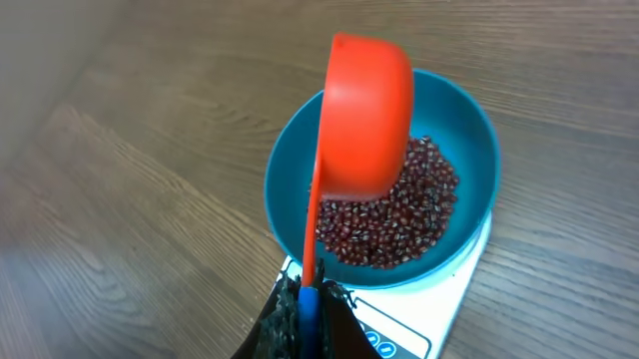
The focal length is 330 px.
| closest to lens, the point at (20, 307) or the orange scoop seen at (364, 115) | the orange scoop seen at (364, 115) |
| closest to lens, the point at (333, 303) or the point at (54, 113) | the point at (333, 303) |
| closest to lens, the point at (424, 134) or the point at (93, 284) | the point at (424, 134) |
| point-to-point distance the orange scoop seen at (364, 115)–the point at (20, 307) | 63.8 cm |
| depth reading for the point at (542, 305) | 23.9 cm |
